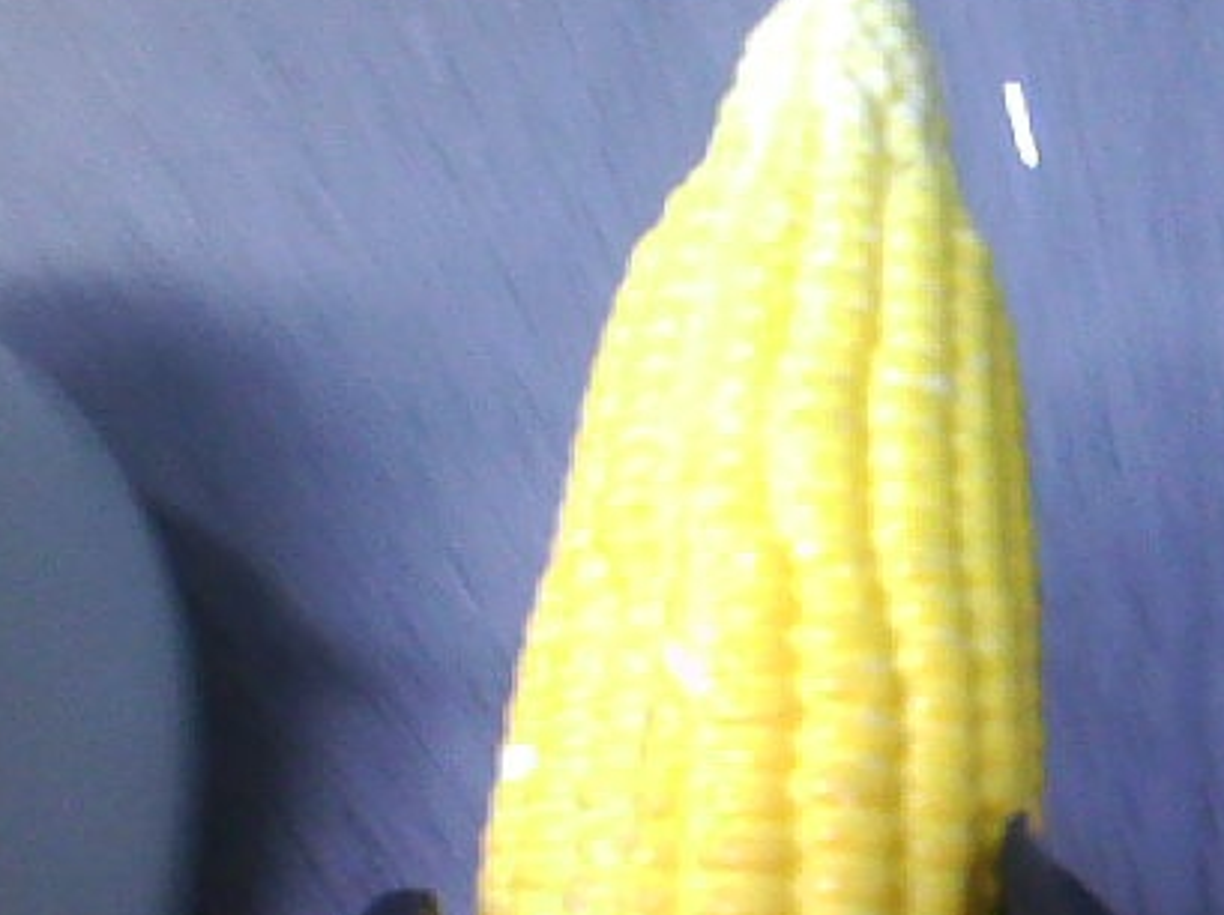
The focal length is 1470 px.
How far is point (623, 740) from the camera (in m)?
0.101
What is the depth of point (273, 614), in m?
0.309
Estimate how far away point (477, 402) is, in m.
0.321
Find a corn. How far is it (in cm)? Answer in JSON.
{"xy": [782, 716], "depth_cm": 9.9}
